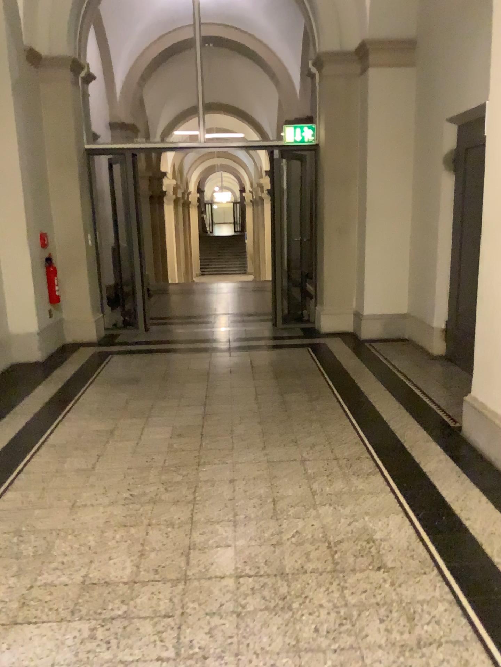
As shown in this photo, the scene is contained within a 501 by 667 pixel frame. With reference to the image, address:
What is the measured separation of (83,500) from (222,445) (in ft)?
3.04

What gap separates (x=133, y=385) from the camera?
4.61 metres

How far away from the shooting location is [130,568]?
2.26m

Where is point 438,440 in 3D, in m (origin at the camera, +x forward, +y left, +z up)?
(3.42, -1.15, -0.67)

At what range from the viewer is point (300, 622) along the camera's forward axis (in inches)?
76.5

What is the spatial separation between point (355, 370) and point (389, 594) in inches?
117

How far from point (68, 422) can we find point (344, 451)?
75.4 inches

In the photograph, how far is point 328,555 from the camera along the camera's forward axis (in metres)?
2.32

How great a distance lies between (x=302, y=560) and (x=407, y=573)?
42 cm

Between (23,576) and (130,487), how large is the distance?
76 centimetres

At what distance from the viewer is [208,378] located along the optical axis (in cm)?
477

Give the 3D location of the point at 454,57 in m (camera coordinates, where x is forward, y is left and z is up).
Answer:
(4.66, -1.71, 2.31)

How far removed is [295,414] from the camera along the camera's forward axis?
3922 millimetres

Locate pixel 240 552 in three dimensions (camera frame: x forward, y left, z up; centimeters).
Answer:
(235, 5, -94)

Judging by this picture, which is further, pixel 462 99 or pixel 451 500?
pixel 462 99

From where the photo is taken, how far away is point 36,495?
287 cm

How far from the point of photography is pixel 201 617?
198cm

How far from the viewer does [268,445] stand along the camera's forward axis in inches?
134

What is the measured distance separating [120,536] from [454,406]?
260 centimetres
